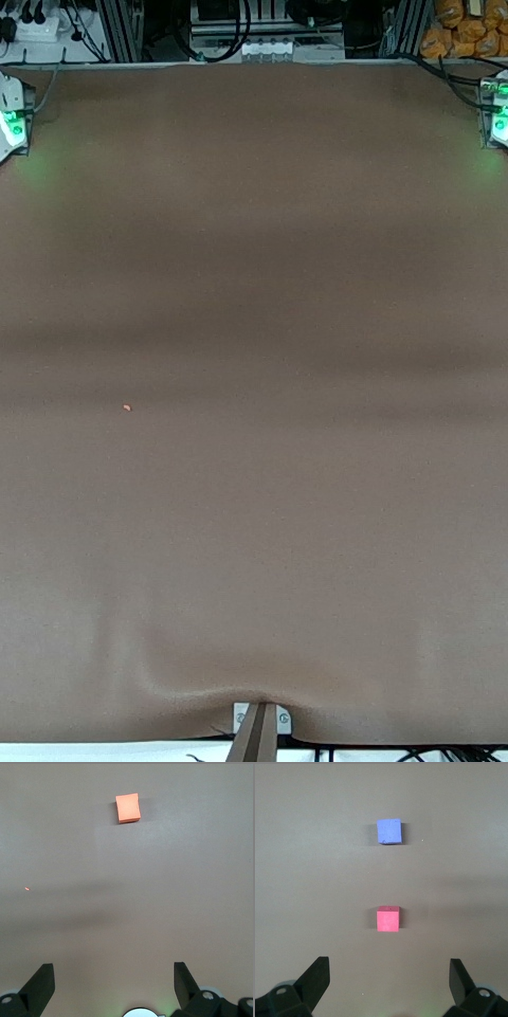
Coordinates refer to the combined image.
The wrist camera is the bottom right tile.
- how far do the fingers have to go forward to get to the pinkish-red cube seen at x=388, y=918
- The fingertips would draw even with the pinkish-red cube seen at x=388, y=918 after a forward move of 403 millimeters.
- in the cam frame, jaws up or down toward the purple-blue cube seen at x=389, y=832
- In this camera frame, the fingers aim at the purple-blue cube seen at x=389, y=832 once they move up.
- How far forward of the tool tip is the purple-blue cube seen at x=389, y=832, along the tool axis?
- In the pointing direction, the distance still to close between the jaws and the purple-blue cube seen at x=389, y=832 is 382 millimeters.
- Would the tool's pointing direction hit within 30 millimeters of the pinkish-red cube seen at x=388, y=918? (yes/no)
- No.
